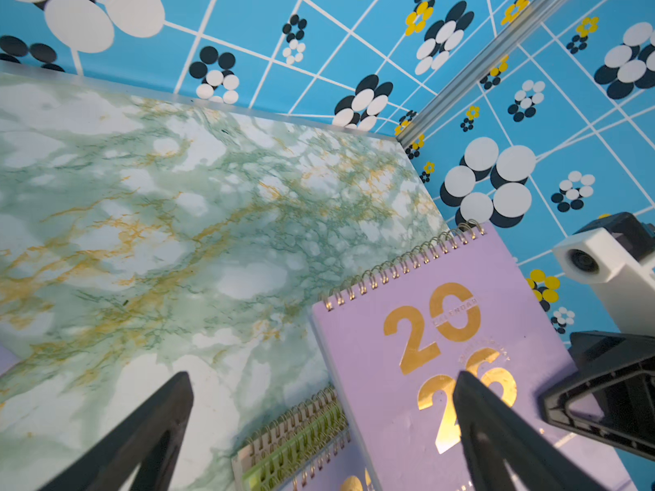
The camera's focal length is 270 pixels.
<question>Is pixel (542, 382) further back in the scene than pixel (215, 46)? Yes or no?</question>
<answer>No</answer>
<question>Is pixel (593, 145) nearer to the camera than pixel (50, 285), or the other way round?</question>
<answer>Pixel (50, 285)</answer>
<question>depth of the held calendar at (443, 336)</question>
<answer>About 192 mm</answer>
